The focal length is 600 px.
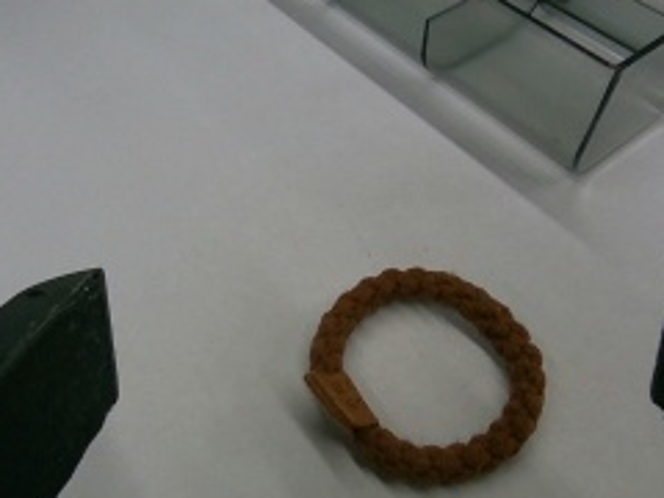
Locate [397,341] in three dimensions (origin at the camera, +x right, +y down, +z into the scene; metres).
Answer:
(0.016, 0.023, 0.147)

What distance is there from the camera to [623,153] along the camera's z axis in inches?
7.32

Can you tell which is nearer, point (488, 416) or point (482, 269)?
point (488, 416)

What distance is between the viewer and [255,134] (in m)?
0.191

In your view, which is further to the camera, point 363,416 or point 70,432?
point 363,416

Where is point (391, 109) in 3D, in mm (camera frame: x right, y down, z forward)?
(20, -46, 198)

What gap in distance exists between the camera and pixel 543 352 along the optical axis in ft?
0.477

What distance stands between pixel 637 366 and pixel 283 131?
0.120m

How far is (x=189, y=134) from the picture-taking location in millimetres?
191

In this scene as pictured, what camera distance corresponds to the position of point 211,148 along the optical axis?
187mm

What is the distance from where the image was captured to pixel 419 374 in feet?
0.466

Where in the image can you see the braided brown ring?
[427,372]

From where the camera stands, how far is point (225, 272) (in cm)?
15.9

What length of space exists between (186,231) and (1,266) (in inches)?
1.96

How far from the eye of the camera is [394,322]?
151 millimetres

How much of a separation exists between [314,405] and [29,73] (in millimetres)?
158

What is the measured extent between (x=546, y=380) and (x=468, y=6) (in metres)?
0.102

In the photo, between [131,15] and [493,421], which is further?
[131,15]
